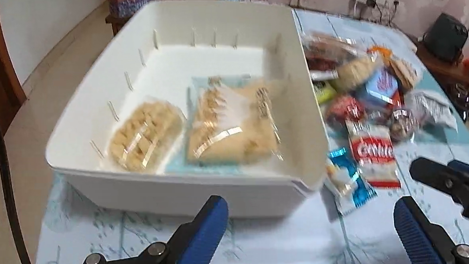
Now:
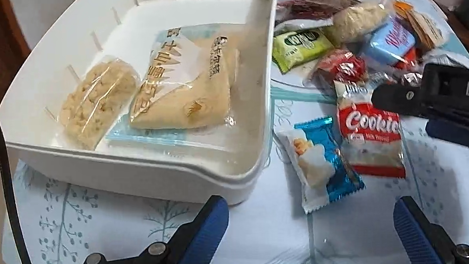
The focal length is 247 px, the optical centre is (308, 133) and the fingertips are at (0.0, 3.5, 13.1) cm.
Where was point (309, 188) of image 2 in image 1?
[342, 197]
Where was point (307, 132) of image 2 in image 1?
[332, 159]
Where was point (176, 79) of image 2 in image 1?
[229, 122]
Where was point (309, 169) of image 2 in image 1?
[340, 184]
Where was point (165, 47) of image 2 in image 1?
[210, 94]
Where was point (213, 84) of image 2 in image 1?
[261, 127]
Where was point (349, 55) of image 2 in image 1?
[354, 101]
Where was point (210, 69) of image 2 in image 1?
[258, 114]
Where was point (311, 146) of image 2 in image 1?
[338, 169]
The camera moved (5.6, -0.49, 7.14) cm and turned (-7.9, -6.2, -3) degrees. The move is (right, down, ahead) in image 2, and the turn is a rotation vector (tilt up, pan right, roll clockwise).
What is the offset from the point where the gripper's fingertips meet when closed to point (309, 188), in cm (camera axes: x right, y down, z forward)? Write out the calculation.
Same point in image 1: (342, 197)
Lens distortion: small
With the camera's turn undone = (342, 197) rotated by (7.9, 6.2, 3) degrees = (366, 165)
Parallax in x = 366 - 309 = 57 px
Pixels from centre = 366 - 308 = 58 px
Depth = (focal length * move right - pixels from centre * move ahead) / parallax = (247 * 5.6 - 58 * 7.14) / 57 = (1383.2 - 414.12) / 57 = 969.08 / 57 = 17.0 cm
Right of the camera = (x - centre x) * depth / focal length = (309 - 308) * 17.0 / 247 = 0.1 cm
Down from the camera = (y - centre y) * depth / focal length = (188 - 133) * 17.0 / 247 = 3.8 cm
Offset = (right, down, depth) - fingertips = (0.1, 3.8, 17.0) - (0.0, 3.5, 13.1) = (0.1, 0.3, 3.9) cm
Between the fingers? no
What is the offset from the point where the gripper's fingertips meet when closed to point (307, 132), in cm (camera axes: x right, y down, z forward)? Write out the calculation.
Same point in image 1: (332, 159)
Lens distortion: small
With the camera's turn undone = (332, 159) rotated by (7.9, 6.2, 3) degrees = (359, 127)
Parallax in x = 359 - 307 = 52 px
Pixels from centre = 359 - 308 = 51 px
Depth = (focal length * move right - pixels from centre * move ahead) / parallax = (247 * 5.6 - 51 * 7.14) / 52 = (1383.2 - 364.14) / 52 = 1019.06 / 52 = 19.6 cm
Right of the camera = (x - centre x) * depth / focal length = (307 - 308) * 19.6 / 247 = -0.1 cm
Down from the camera = (y - centre y) * depth / focal length = (132 - 133) * 19.6 / 247 = -0.1 cm
Offset = (right, down, depth) - fingertips = (-0.1, -0.1, 19.6) - (0.0, 3.5, 13.1) = (-0.1, -3.6, 6.5) cm
Between the fingers? no
